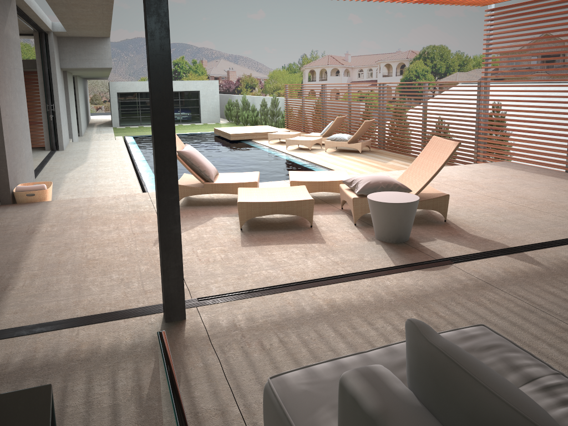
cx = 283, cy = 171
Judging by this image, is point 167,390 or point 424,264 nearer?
point 167,390

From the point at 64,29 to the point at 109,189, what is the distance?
23.6 ft

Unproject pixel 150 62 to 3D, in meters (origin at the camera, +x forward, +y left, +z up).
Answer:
(2.72, 0.74, 0.61)

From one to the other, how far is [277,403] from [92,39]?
15.4 meters

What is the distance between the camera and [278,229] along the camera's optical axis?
4939mm

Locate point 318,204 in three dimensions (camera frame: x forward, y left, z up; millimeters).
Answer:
(5930, -413, -394)

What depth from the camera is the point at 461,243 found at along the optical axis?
4413 mm

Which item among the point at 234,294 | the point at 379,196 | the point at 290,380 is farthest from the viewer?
the point at 379,196

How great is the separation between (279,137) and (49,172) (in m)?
6.52

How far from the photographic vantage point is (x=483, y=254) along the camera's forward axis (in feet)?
13.3

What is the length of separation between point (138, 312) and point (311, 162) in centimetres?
821

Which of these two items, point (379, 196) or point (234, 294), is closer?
point (234, 294)

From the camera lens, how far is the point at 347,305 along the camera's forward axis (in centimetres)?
317

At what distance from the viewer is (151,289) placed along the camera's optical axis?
3.53 meters

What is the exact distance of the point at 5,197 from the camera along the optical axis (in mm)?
6190

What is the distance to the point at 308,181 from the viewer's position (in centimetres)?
589

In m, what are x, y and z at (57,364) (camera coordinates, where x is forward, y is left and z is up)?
(2.56, 1.18, -1.00)

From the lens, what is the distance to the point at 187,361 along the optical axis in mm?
2557

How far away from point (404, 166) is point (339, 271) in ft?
22.4

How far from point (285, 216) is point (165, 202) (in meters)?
2.68

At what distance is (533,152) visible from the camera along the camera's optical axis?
8.24m

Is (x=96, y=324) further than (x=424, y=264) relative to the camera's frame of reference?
No

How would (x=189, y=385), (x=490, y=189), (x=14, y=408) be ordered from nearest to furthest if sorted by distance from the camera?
(x=14, y=408) → (x=189, y=385) → (x=490, y=189)
